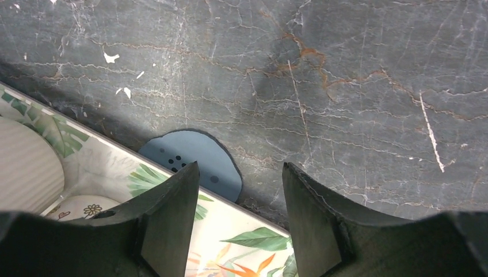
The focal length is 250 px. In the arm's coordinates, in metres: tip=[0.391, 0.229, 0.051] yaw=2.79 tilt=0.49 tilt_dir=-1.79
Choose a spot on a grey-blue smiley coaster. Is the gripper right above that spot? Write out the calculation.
Grey-blue smiley coaster: pixel (185, 146)
Going straight down, the gripper lands at: (244, 139)
Gap right in the image ≈ -0.046 m
Gap up in the image ≈ -0.007 m
Image right, in the arm's axes = (cos(yaw), sin(yaw)) = (cos(2.79), sin(2.79)) = (-0.939, 0.344)
Image up, in the arm's axes = (-sin(yaw), cos(yaw)) = (-0.344, -0.939)
Move = gap right × image right + gap up × image up = -0.046 × (-0.939, 0.344) + (-0.007) × (-0.344, -0.939) = (0.046, -0.009) m
Goal = tip + move = (0.391, 0.229) + (0.046, -0.009) = (0.437, 0.220) m
Length of the move = √(0.046² + (-0.009)²) = 0.047 m
Lined up (within 0.02 m)? 0.047 ≥ 0.02, so no
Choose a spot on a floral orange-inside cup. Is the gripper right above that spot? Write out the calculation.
Floral orange-inside cup: pixel (82, 206)
Going straight down, the gripper lands at: (244, 139)
Gap right in the image ≈ -0.129 m
Gap up in the image ≈ -0.053 m
Image right, in the arm's axes = (cos(yaw), sin(yaw)) = (cos(2.79), sin(2.79)) = (-0.939, 0.344)
Image up, in the arm's axes = (-sin(yaw), cos(yaw)) = (-0.344, -0.939)
Move = gap right × image right + gap up × image up = -0.129 × (-0.939, 0.344) + (-0.053) × (-0.344, -0.939) = (0.139, 0.005) m
Goal = tip + move = (0.391, 0.229) + (0.139, 0.005) = (0.530, 0.234) m
Length of the move = √(0.139² + 0.005²) = 0.139 m
Lined up (within 0.02 m)? 0.139 ≥ 0.02, so no
